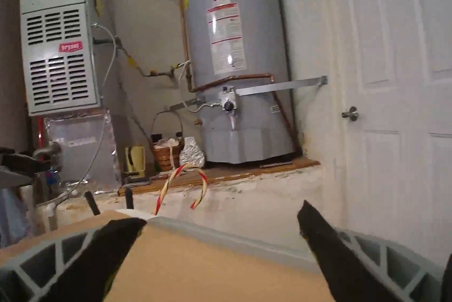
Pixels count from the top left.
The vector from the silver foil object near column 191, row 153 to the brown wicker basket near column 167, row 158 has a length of 153 mm.
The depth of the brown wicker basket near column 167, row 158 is 1587 mm.
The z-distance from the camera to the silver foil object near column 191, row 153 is 1629 mm.
